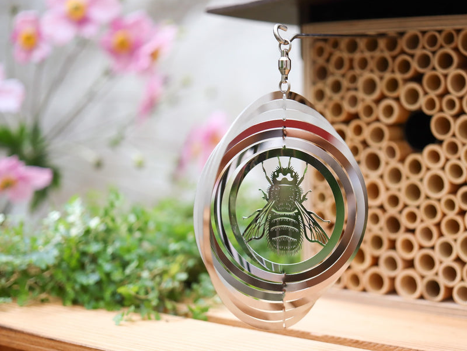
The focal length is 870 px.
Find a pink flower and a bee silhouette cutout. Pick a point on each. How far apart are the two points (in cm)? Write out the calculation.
Pink flower: pixel (79, 8), depth ≈ 56.2 cm
Bee silhouette cutout: pixel (285, 213), depth ≈ 36.8 cm
Offset across the image ≈ 18.1 cm
Depth offset = 56.2 - 36.8 = 19.4 cm
Distance = √(offset across the image² + depth offset²) = √(18.1² + 19.4²) = 26.5 cm
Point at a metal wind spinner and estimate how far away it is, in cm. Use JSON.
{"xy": [285, 221], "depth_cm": 36.7}
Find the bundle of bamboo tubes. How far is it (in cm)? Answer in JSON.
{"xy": [428, 180], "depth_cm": 43.9}
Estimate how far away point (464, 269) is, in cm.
42.7
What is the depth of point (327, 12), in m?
0.47
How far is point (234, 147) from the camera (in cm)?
36.4
